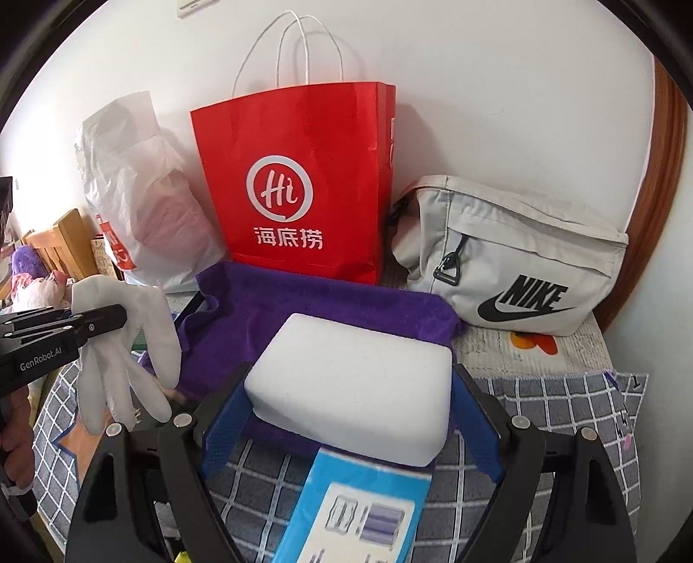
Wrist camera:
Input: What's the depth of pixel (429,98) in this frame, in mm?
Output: Approximately 274 millimeters.
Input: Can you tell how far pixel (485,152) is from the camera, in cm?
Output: 30.6 centimeters.
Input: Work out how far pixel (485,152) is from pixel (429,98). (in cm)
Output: It's about 10.9 centimeters.
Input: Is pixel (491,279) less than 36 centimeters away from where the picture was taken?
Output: Yes.
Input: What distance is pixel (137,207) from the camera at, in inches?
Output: 9.8 inches, roughly.
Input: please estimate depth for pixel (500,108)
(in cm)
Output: It's 25.6 centimeters away.
